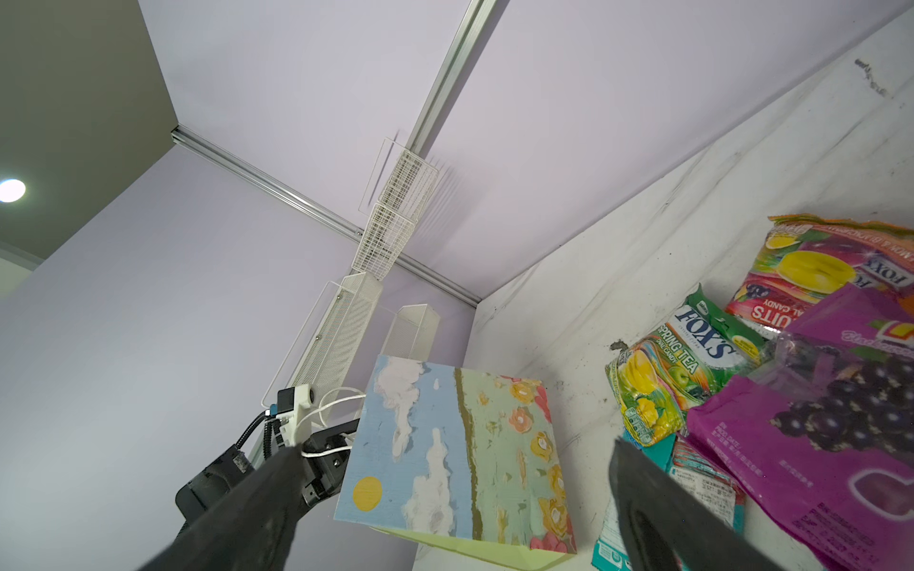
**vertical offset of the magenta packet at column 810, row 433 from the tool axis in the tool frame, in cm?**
8.3 down

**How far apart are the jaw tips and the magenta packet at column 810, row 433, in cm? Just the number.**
25.1

